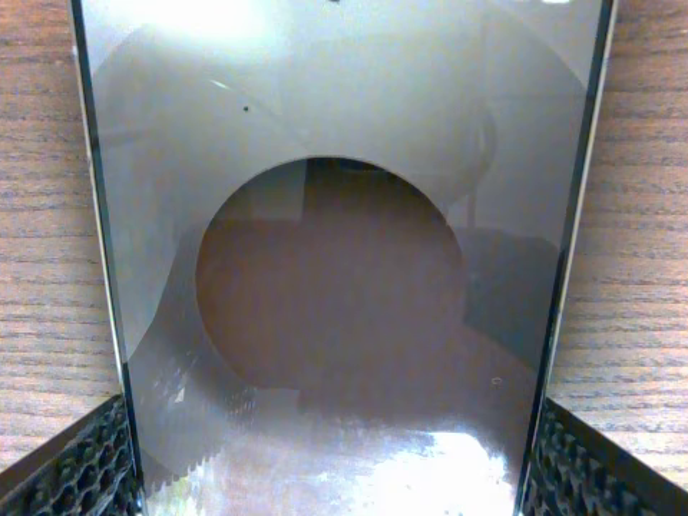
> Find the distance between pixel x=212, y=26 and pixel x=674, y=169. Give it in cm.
It comes to 8.1 centimetres.
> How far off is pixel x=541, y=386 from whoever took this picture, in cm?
It's 9.2 centimetres away.
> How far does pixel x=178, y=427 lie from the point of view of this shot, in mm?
Close to 94 millimetres.
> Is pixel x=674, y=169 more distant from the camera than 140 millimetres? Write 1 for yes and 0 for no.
0
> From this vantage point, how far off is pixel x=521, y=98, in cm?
It's roughly 7.6 centimetres from the lens.
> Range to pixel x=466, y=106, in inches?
It's roughly 3.0 inches from the lens.
